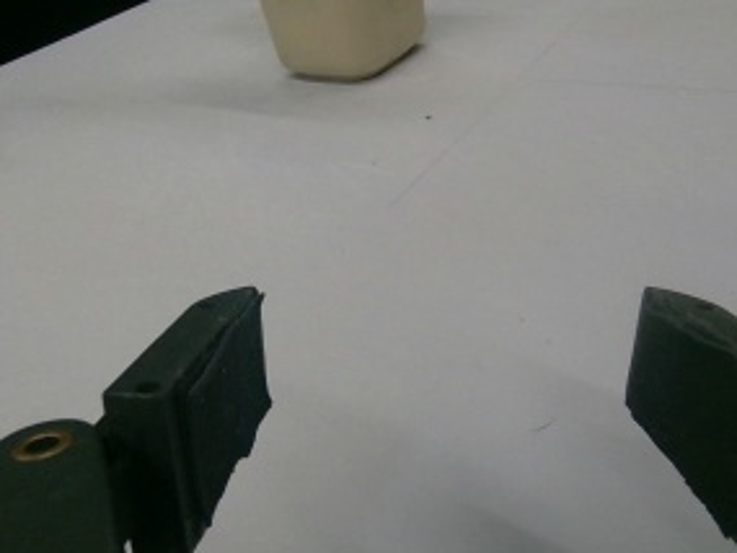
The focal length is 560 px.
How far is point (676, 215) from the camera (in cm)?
19.9
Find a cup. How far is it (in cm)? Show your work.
Pixel: (342, 34)
Edge pixels: (272, 41), (420, 41)
Size in pixels = 420 - 272 = 148 px
Real size ≈ 9.1 cm
Depth = focal length * real size / size in pixels = 560 * 9.1 / 148 = 34.4 cm
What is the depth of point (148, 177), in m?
0.29
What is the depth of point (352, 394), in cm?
16.4
